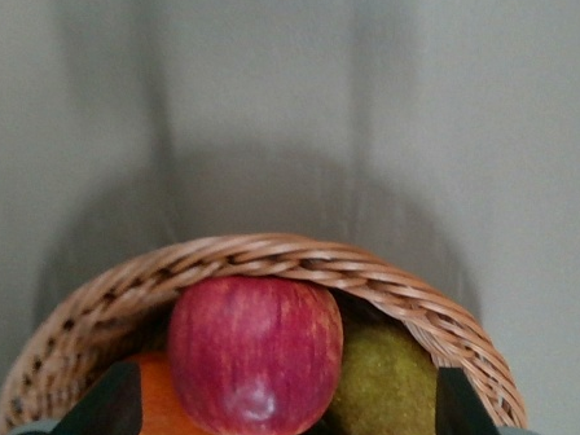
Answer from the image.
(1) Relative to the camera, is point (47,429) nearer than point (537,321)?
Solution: yes
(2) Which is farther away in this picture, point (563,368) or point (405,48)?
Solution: point (563,368)
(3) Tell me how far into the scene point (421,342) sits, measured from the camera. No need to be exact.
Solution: 0.23 meters
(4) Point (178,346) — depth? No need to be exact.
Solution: 0.19 meters
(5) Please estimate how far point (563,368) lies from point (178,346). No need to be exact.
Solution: 0.23 meters
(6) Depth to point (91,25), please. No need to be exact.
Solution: 0.23 meters
